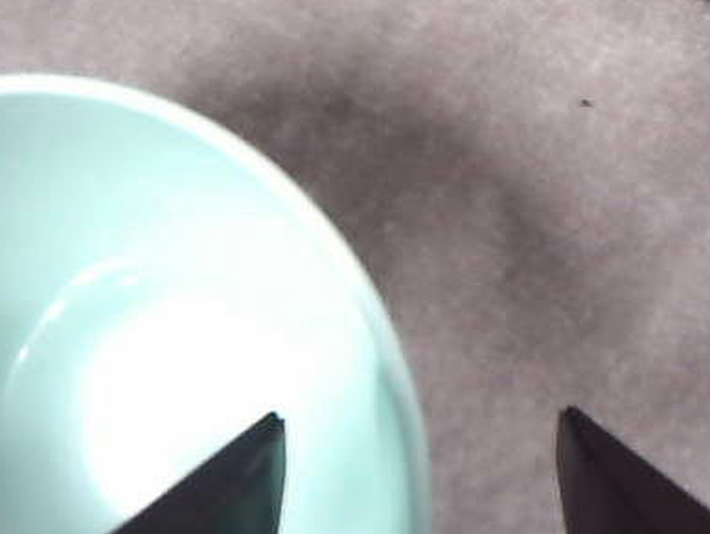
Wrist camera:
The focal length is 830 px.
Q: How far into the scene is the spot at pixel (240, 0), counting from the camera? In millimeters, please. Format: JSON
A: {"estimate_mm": 174}
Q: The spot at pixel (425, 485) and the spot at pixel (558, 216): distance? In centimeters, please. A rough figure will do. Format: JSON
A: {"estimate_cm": 7}
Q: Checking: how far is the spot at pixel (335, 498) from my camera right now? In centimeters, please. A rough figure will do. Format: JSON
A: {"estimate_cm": 15}
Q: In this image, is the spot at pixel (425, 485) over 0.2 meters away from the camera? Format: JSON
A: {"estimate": false}
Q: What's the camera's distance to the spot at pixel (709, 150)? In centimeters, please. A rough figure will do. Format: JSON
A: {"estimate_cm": 15}
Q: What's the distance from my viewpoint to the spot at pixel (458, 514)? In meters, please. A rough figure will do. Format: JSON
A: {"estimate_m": 0.16}
